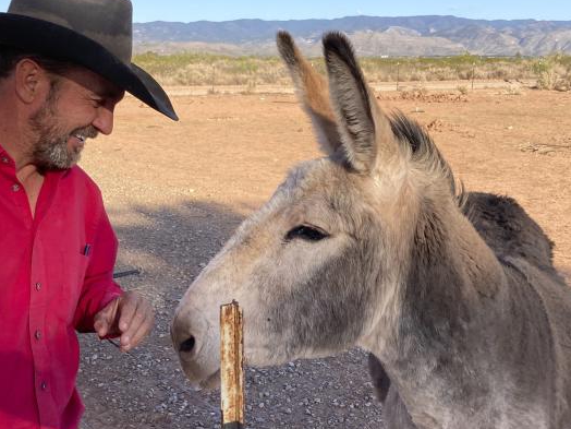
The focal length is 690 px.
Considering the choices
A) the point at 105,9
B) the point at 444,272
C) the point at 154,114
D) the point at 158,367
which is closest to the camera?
the point at 105,9

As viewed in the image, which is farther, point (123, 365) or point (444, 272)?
point (123, 365)

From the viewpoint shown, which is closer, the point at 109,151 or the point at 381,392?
the point at 381,392

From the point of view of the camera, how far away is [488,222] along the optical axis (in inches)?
155

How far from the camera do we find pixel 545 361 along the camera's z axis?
272cm

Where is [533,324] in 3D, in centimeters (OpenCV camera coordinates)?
(99, 44, 274)

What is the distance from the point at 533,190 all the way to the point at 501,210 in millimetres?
9375

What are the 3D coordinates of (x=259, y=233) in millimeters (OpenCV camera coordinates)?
(-81, 59, 2147)

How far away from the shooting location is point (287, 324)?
2108 mm

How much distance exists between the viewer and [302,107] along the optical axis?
8.48 ft

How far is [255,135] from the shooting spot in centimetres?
2071

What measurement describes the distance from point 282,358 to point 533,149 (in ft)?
54.4

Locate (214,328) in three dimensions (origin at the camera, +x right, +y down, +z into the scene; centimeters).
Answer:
(-21, 33, 200)

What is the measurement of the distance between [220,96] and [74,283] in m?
35.4

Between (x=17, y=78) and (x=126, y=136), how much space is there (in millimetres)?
19719

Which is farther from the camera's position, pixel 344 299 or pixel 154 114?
pixel 154 114

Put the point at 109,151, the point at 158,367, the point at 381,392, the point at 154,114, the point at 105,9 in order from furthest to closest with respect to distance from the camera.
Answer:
the point at 154,114, the point at 109,151, the point at 158,367, the point at 381,392, the point at 105,9

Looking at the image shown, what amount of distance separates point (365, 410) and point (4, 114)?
4127mm

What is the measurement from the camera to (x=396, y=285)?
7.55 feet

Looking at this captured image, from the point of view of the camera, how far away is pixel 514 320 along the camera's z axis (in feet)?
8.54

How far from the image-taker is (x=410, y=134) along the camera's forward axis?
7.98ft

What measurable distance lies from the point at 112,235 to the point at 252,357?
2.74ft

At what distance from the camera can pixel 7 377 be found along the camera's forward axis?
75.1 inches
